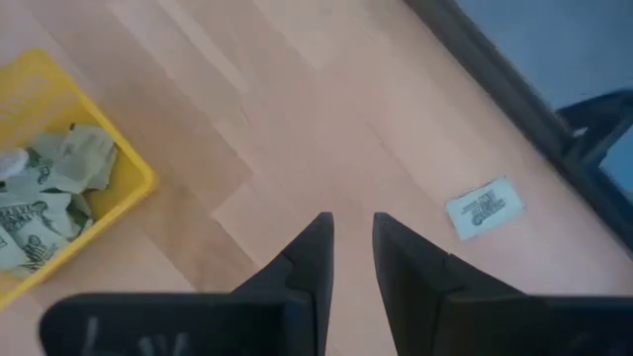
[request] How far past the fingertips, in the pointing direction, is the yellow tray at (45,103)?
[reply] Close to 13.3 cm.
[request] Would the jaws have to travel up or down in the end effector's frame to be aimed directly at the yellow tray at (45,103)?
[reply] Move the gripper up.
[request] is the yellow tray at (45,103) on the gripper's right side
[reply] No.
